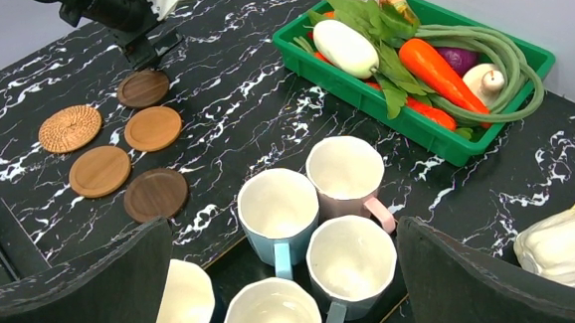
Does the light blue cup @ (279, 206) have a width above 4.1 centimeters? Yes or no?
Yes.
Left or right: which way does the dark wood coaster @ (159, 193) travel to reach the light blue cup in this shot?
Right.
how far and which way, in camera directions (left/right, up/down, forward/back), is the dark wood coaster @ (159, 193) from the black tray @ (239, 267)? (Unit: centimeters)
12.1 centimeters to the left, 8.8 centimeters up, 7.1 centimeters forward.
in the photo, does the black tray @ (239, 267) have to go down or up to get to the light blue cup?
Up.
